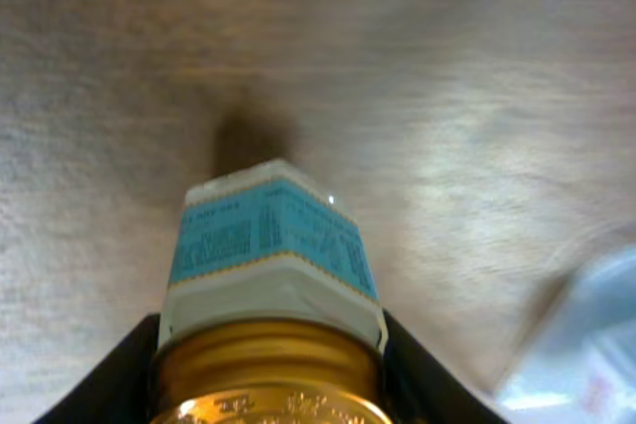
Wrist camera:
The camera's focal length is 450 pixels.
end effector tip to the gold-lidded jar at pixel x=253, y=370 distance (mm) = 32
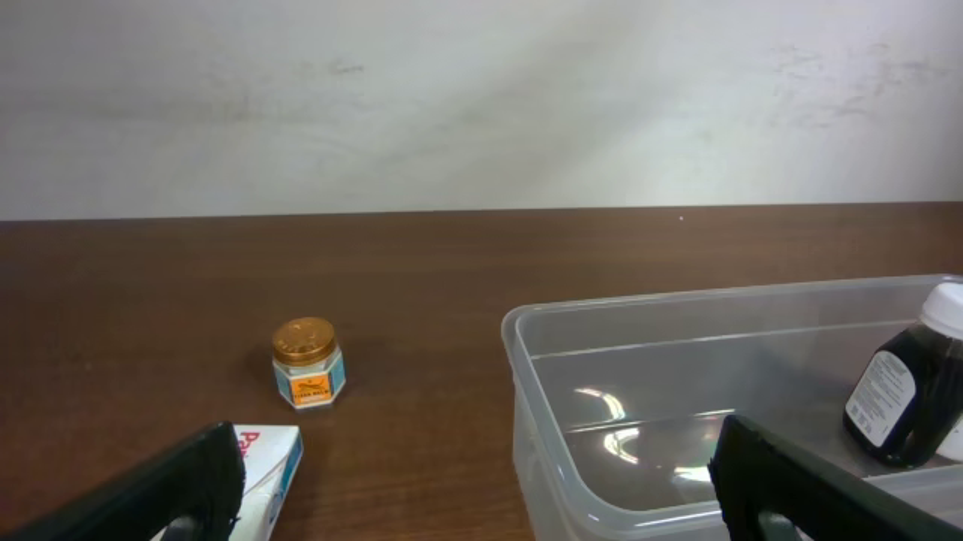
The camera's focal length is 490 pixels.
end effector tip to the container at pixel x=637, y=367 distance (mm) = 223
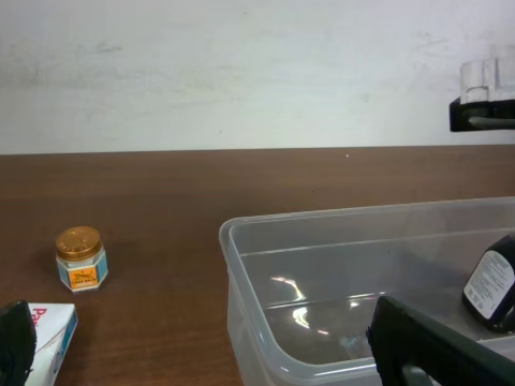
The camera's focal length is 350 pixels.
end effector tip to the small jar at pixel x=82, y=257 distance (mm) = 237
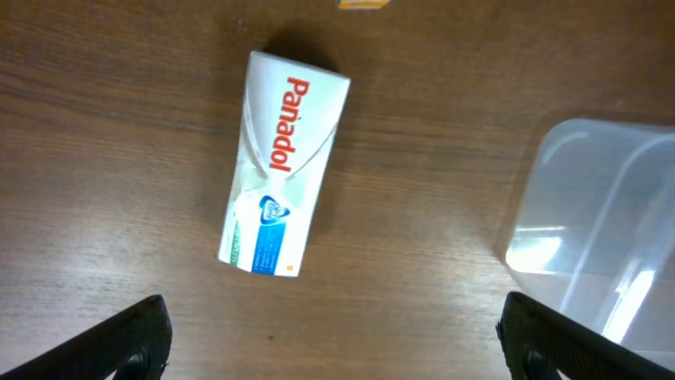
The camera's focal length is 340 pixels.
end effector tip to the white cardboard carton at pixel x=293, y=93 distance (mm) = 113
